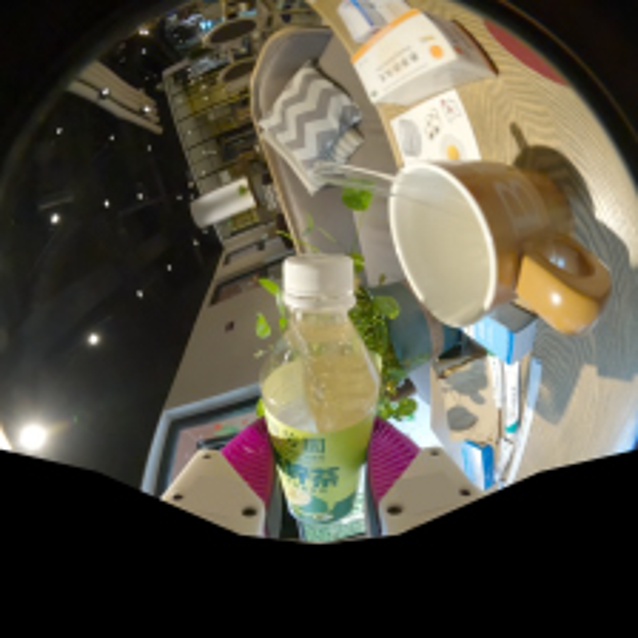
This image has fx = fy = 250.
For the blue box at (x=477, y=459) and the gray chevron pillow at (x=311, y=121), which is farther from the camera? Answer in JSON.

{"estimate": "gray chevron pillow"}

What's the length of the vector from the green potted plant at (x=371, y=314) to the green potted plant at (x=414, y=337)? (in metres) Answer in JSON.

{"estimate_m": 0.060}

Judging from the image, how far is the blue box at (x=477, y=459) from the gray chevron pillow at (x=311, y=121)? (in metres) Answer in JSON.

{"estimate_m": 1.121}

